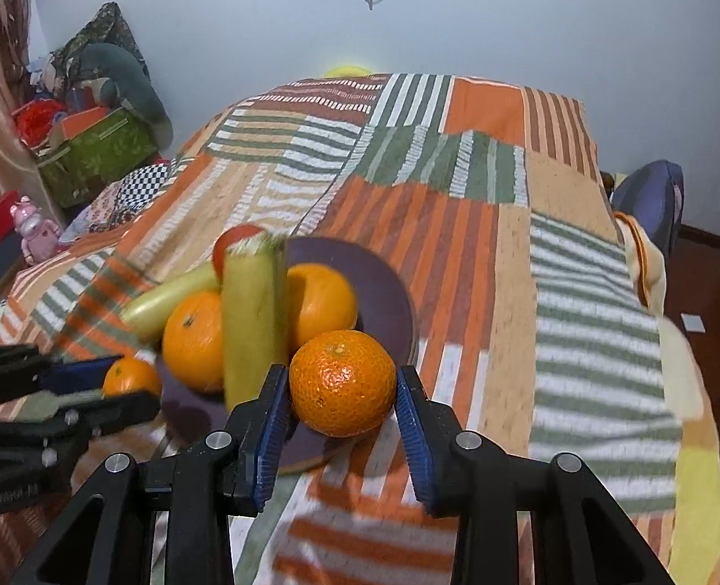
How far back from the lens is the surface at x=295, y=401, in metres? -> 0.107 m
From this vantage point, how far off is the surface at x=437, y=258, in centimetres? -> 28.6 cm
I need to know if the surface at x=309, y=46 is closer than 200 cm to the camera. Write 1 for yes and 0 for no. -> 1
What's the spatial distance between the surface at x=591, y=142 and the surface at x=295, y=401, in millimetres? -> 557 mm
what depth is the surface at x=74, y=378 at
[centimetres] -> 13.4 cm
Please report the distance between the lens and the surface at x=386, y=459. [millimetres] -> 173 mm
